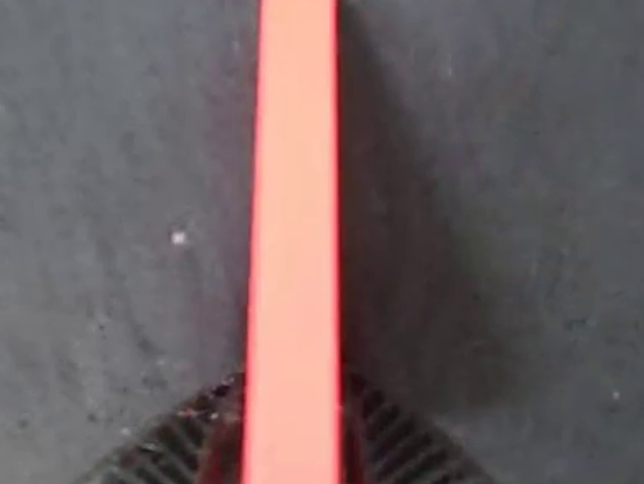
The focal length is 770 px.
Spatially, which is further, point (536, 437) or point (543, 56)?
point (536, 437)

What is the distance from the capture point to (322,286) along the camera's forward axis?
0.279 feet

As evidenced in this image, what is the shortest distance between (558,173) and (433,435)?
39 millimetres

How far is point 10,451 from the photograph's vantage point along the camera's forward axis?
0.393 feet

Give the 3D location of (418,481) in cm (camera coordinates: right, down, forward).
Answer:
(1.3, 3.1, 9.8)

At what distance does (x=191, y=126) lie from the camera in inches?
3.90

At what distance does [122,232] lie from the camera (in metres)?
0.10

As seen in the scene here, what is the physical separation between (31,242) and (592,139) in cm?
7.5

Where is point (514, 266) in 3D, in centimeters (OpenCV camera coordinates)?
(2.6, 0.3, 10.5)

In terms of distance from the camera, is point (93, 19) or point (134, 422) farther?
point (134, 422)

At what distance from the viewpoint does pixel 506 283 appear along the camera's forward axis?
0.11m

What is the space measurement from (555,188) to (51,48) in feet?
0.21

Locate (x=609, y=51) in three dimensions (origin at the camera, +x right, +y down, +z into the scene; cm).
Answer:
(3.4, -2.3, 9.4)

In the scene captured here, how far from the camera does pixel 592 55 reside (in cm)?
9.4

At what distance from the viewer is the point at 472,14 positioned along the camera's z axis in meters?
0.09

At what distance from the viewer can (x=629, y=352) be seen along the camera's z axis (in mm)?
109

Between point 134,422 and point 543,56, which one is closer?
point 543,56

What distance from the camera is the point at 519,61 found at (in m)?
0.10

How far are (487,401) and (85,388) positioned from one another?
60 mm

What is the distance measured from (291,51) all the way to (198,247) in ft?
0.10
